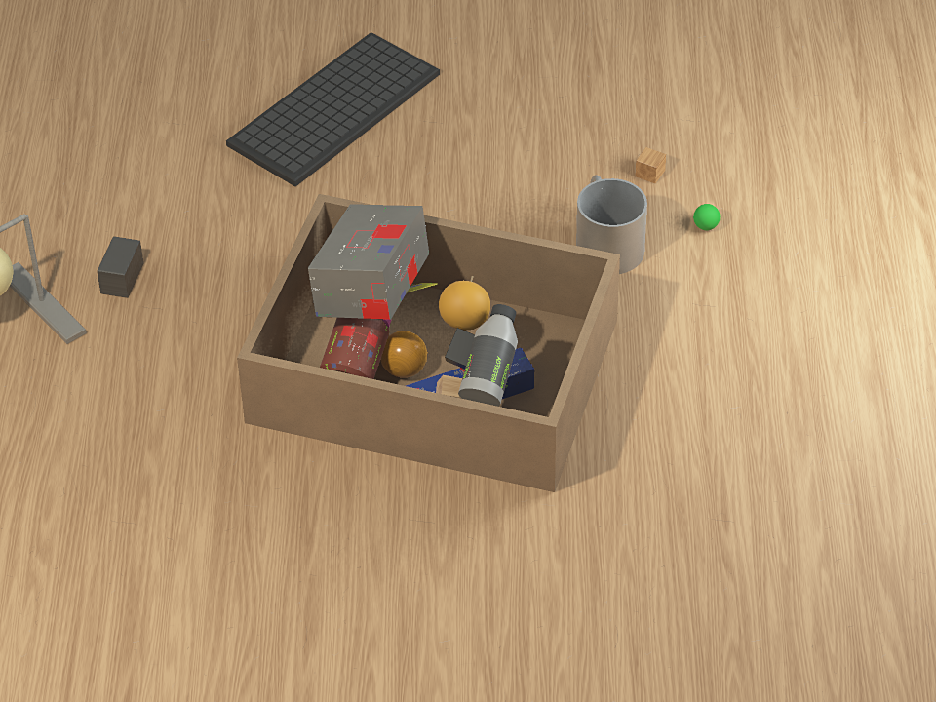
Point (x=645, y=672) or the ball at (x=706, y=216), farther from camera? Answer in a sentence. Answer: The farther one is the ball at (x=706, y=216).
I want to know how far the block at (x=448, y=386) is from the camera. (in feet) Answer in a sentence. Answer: It's 10 ft away.
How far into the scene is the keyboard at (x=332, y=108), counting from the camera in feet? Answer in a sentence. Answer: I'd estimate 12 ft.
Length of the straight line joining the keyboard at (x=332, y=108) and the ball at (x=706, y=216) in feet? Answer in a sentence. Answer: They're about 2 ft apart.
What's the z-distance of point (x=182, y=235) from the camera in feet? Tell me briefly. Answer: 11 ft.
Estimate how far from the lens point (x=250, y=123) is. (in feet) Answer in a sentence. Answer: It's 11 ft away.
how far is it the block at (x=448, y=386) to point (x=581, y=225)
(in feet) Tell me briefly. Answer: Just about 1 ft.
